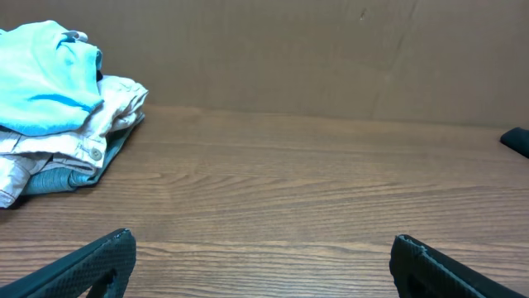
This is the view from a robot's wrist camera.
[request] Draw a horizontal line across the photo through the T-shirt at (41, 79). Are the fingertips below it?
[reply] yes
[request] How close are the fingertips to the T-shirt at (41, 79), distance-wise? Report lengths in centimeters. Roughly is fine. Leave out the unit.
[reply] 35
